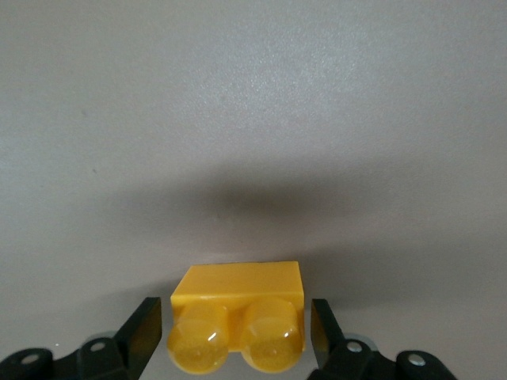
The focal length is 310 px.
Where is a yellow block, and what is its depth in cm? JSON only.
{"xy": [243, 308], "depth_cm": 14.3}
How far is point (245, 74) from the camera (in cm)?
15.9
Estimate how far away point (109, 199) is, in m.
0.173
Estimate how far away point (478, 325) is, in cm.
17.7
